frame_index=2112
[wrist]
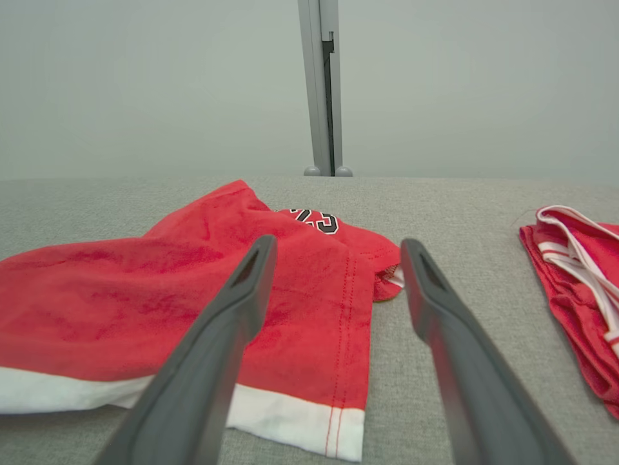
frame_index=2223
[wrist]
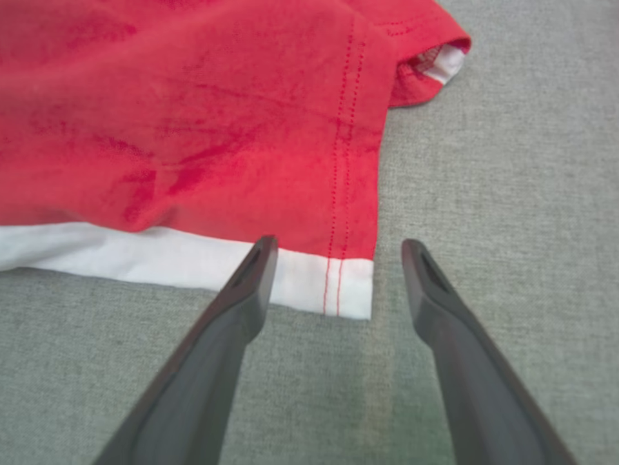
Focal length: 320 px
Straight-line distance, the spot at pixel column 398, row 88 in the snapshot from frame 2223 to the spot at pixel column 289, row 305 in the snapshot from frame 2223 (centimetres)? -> 10.4 centimetres.
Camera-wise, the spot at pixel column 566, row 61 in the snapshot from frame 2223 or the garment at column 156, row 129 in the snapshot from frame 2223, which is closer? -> The garment at column 156, row 129 in the snapshot from frame 2223.
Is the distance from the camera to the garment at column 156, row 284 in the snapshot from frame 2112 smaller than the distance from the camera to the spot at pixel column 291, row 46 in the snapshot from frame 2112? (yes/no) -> Yes.
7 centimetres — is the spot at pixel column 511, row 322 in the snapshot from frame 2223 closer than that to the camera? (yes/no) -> No.
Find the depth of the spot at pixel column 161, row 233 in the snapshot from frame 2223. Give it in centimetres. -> 13.4 centimetres.
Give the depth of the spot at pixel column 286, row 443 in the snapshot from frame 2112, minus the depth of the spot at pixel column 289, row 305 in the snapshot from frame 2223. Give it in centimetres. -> 3.8 centimetres.
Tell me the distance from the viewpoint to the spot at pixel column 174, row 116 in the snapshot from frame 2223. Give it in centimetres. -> 11.8 centimetres.
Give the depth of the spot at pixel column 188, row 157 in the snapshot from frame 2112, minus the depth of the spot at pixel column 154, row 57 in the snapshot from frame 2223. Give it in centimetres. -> 64.8 centimetres.
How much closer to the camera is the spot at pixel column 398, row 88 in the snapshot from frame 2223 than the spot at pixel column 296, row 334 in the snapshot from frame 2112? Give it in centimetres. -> 4.3 centimetres.
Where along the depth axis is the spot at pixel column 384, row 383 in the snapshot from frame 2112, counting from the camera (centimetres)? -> 17.4 centimetres.
